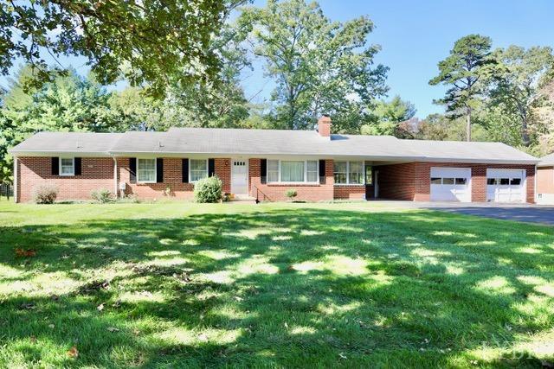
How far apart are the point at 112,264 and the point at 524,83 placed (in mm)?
49364

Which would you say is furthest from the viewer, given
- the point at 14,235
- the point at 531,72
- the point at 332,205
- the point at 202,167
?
the point at 531,72

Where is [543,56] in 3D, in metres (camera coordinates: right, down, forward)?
(28.58, -13.75, 40.66)

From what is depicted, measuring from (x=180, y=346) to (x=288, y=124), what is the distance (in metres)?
33.5

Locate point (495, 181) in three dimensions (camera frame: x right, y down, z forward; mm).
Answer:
(13871, -220, 24031)

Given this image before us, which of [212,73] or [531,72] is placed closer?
[212,73]

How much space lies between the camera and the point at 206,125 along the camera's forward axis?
32781 millimetres

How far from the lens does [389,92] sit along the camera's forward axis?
121ft

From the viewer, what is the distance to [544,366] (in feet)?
8.43

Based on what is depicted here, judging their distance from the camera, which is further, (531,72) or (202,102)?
(531,72)

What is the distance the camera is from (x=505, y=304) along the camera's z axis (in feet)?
12.3

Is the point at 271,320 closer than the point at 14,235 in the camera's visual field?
Yes

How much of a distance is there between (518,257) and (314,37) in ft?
106

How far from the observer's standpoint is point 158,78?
9.23 m

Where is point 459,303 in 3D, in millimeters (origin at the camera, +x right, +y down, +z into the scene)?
(1831, 1200, 3805)

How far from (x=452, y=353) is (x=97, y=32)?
947 centimetres

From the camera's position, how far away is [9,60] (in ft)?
27.1

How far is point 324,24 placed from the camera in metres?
34.7

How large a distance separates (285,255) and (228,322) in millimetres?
2867

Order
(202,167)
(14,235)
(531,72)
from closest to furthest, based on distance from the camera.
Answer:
(14,235) < (202,167) < (531,72)

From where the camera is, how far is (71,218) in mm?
10391

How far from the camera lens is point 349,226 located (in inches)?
360

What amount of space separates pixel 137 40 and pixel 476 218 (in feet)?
35.7
